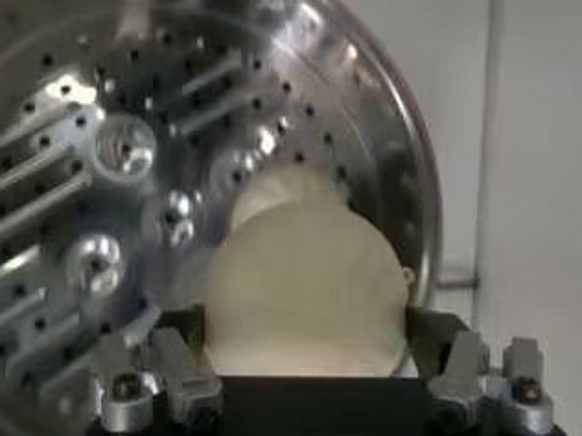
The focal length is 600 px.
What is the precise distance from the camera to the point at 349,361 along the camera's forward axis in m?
0.22

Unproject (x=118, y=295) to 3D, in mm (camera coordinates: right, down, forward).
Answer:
(-103, 46, 363)

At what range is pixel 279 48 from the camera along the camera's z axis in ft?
1.32

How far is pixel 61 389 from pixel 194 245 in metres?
0.11

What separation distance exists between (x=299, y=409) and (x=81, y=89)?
28.8 centimetres

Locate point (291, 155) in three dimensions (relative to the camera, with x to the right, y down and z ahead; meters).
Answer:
(0.000, -0.042, 0.399)

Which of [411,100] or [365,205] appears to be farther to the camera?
[365,205]

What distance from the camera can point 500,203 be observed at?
57.3 centimetres

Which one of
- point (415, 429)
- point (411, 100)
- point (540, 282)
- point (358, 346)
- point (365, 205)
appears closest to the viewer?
point (415, 429)

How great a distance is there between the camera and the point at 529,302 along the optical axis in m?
0.51

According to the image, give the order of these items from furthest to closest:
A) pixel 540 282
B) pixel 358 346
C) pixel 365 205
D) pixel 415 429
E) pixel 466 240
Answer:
pixel 466 240 → pixel 540 282 → pixel 365 205 → pixel 358 346 → pixel 415 429

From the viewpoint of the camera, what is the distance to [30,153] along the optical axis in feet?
1.18

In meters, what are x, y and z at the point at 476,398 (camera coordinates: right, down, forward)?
(0.046, 0.044, 0.153)

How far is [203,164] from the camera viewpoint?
38.6cm

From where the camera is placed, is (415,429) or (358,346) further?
(358,346)

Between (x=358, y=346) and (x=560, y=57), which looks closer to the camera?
(x=358, y=346)

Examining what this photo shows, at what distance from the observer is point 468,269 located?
581 millimetres

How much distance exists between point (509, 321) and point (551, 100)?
19.7cm

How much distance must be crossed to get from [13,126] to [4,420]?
6.64 inches

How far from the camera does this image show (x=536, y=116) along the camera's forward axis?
1.787 ft

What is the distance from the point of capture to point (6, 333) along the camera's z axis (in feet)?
1.13

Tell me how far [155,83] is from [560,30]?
37.1 cm

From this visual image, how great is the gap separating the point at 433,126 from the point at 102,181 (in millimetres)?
351
